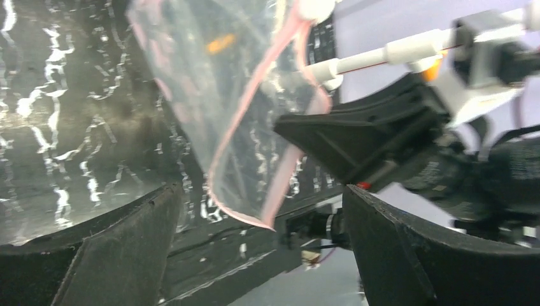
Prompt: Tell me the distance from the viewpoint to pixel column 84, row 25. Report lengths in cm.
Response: It's about 34.6 centimetres away.

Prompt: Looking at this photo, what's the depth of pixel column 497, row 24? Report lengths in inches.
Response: Roughly 6.8 inches from the viewpoint.

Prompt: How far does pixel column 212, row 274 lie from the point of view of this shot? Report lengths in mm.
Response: 469 millimetres, roughly.

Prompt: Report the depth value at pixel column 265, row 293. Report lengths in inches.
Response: Approximately 22.0 inches.

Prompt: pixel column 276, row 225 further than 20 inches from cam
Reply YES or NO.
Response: YES

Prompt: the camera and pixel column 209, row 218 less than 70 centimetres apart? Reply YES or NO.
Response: YES

